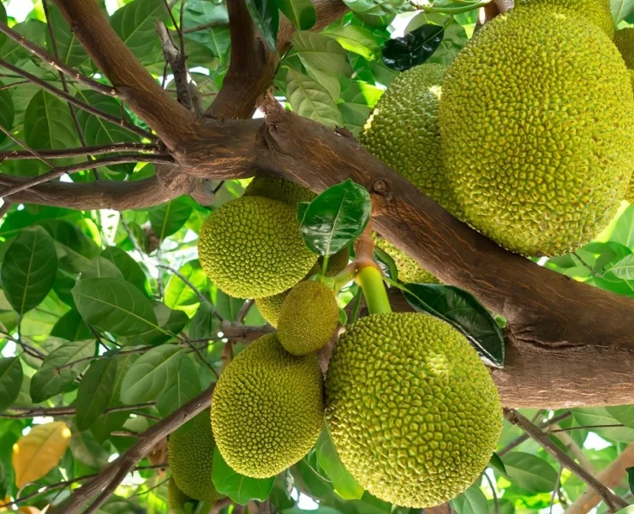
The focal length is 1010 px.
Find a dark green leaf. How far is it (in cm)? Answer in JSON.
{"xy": [461, 317], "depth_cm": 142.5}
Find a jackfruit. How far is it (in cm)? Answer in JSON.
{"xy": [411, 409], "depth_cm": 126.3}
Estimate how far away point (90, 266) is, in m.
2.08
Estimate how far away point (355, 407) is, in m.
1.31
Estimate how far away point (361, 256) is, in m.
1.50
